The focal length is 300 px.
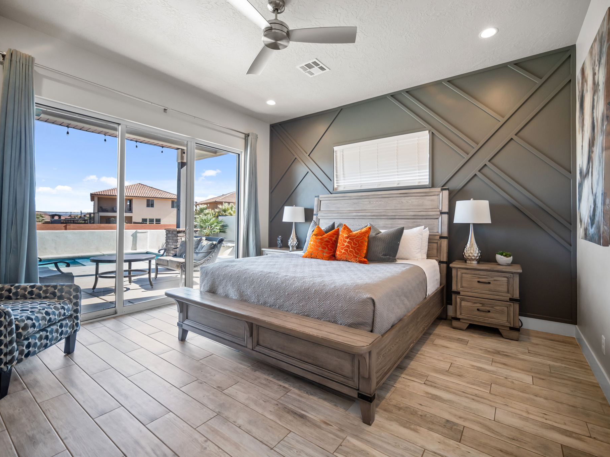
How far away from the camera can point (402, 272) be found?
8.30 ft

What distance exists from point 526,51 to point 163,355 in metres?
4.58

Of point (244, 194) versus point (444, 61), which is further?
point (244, 194)

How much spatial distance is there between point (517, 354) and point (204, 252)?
3.95 meters

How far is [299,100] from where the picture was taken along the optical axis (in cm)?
441

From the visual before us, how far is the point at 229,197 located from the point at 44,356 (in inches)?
120

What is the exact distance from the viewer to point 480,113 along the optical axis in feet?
11.0

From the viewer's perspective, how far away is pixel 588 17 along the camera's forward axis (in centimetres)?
235

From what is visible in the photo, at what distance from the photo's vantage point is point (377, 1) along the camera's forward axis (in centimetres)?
240

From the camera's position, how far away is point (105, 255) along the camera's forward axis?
3641 millimetres

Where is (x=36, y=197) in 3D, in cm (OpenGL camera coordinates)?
(-270, 32, -312)

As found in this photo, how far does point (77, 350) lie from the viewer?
2.67 metres

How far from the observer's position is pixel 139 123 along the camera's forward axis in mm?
3736

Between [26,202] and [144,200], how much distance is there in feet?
3.98

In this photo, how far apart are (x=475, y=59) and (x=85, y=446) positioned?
4.47 meters

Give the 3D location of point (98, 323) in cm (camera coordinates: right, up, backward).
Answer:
(-226, -105, -337)

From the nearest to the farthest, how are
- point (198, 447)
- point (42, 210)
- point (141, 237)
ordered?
point (198, 447) < point (42, 210) < point (141, 237)

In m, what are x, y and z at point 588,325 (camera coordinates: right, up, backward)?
(2.35, -0.81, -2.35)

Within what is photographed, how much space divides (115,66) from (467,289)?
4.61 metres

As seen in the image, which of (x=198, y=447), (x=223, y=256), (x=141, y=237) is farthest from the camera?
(x=223, y=256)

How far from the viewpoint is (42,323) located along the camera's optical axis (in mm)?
2215

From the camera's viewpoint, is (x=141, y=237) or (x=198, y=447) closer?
(x=198, y=447)

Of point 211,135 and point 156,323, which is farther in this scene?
point 211,135
